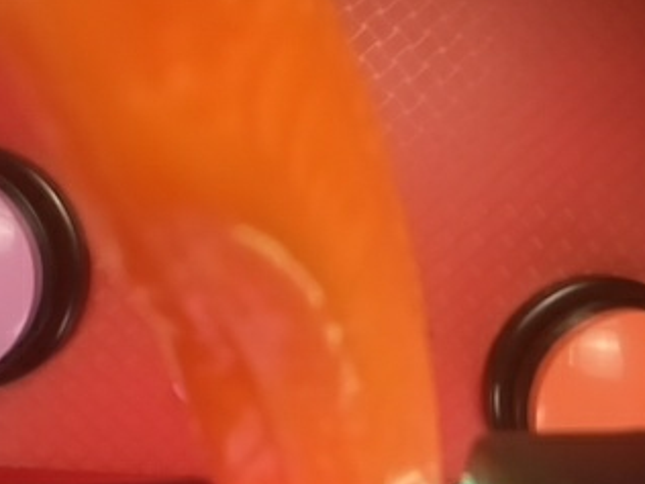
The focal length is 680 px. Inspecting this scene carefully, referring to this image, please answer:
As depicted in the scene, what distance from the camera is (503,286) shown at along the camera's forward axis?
245 millimetres

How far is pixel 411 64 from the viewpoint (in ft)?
0.786

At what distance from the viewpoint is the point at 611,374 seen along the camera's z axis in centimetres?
21.5

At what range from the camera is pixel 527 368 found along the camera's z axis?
0.224 metres

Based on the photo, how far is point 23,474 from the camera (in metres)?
0.235

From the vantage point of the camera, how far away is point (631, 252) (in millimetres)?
248

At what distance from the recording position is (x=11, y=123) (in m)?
0.232

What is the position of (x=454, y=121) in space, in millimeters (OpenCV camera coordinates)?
(47, -43, 242)

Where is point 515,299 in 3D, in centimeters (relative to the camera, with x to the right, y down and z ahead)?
(7.1, 2.1, 24.5)

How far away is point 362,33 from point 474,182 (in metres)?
0.066

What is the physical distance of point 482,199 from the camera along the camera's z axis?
0.800 ft

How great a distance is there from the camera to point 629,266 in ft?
0.812

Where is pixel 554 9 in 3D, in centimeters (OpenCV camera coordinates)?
(8.3, -8.4, 24.2)

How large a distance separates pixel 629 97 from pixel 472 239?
79 mm
